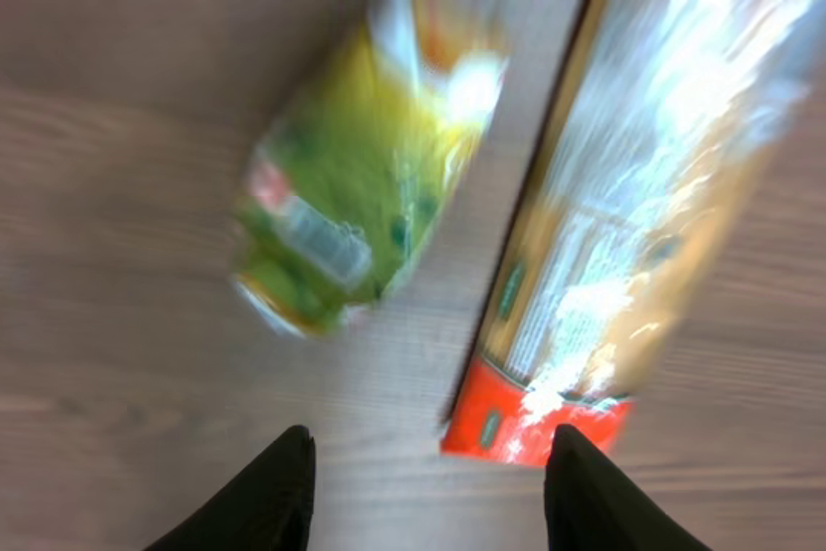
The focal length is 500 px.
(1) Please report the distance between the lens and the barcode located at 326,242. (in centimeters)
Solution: 18.7 centimeters.
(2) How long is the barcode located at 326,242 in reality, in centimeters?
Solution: 3.8 centimeters.
